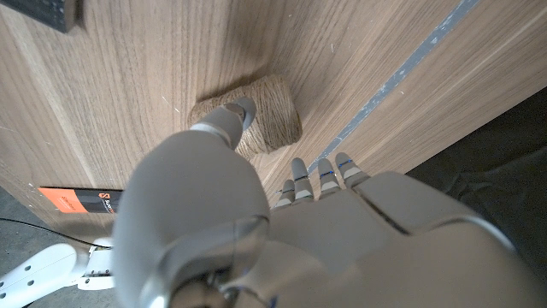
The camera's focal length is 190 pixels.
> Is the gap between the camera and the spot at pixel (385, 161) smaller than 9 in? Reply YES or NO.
NO
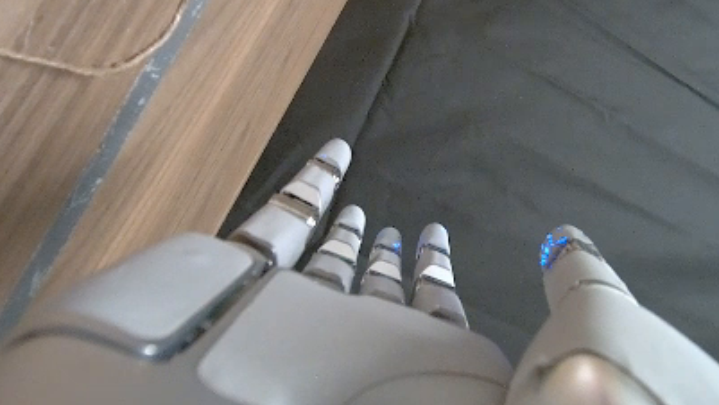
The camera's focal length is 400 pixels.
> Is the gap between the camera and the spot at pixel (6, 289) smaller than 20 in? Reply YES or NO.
YES
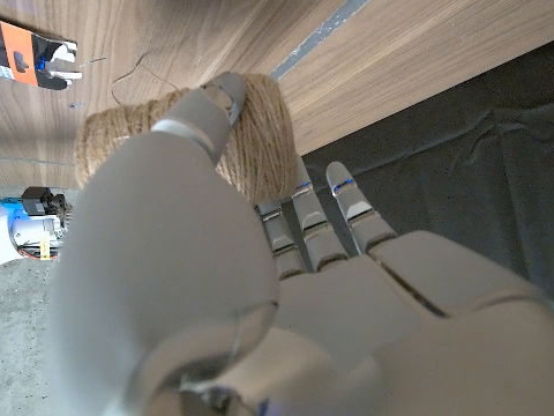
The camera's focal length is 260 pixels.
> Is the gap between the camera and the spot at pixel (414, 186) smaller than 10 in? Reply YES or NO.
NO
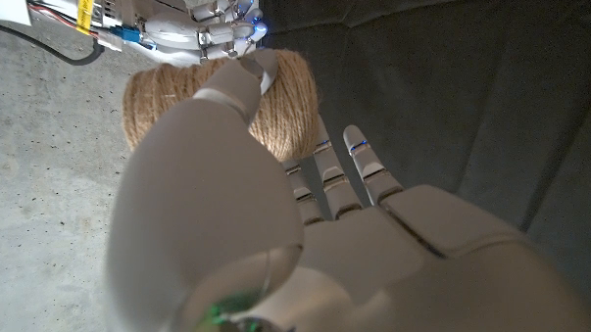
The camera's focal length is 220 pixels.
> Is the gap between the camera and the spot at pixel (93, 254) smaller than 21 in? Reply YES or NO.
NO
